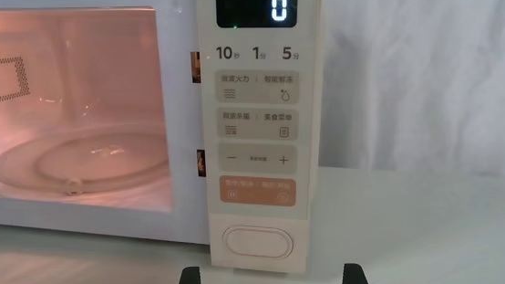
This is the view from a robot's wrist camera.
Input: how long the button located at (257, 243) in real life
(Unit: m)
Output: 0.057
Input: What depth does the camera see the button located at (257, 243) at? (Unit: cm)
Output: 29.2
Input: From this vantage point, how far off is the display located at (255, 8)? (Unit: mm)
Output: 230
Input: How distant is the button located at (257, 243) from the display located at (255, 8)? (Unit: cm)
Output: 17.6
